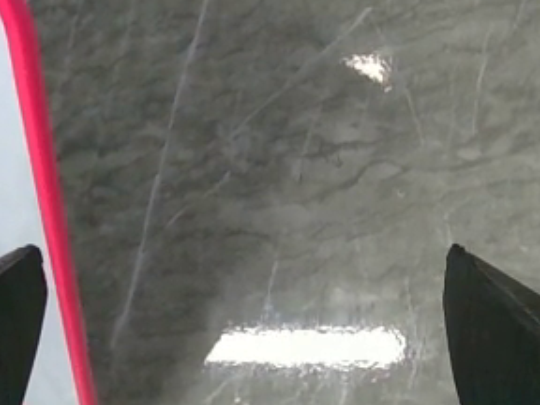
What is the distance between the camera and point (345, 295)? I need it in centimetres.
35.3

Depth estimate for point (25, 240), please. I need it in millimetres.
252

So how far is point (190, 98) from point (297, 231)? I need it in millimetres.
88

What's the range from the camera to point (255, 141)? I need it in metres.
0.364

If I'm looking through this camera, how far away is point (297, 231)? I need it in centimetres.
36.0

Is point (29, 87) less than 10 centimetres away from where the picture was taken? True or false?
false

